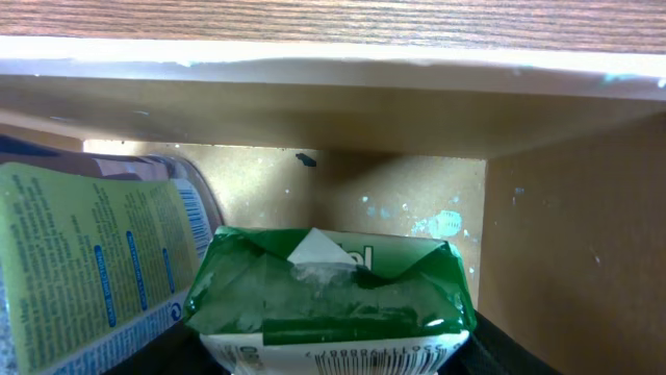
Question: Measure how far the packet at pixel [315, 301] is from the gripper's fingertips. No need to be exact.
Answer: 3 centimeters

